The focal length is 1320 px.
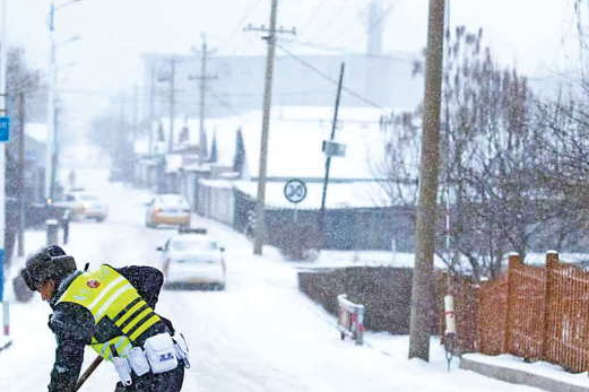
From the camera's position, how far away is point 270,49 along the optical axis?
5100cm

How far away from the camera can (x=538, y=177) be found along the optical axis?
69.2 ft

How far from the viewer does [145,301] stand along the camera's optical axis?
6.91 metres

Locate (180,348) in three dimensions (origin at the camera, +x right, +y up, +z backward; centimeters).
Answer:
(-60, -80, -691)

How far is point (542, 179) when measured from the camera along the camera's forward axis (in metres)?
20.5

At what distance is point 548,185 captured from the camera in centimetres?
2033

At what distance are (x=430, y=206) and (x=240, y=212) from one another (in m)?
49.5

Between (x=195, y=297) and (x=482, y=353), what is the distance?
647 inches

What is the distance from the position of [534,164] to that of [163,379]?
1808cm

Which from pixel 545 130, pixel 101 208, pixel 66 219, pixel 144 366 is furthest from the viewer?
pixel 101 208

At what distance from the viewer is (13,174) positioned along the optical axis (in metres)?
59.0

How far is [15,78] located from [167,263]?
26.3 meters

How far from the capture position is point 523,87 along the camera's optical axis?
29695 millimetres

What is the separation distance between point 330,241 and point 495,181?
3314cm

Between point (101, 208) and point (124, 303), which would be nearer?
point (124, 303)

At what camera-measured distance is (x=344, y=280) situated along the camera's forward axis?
110 feet

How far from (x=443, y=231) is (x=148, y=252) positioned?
2478cm

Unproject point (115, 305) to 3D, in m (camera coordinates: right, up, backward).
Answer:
(-0.91, -0.56, -6.74)

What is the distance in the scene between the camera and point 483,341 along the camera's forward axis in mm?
20398

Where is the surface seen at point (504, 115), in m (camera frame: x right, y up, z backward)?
(4.69, 1.79, -29.42)

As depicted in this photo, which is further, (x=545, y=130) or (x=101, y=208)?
(x=101, y=208)

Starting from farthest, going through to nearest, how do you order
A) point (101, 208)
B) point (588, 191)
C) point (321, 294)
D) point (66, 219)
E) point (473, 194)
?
point (101, 208) > point (66, 219) > point (321, 294) > point (473, 194) > point (588, 191)

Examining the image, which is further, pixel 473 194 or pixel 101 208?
pixel 101 208
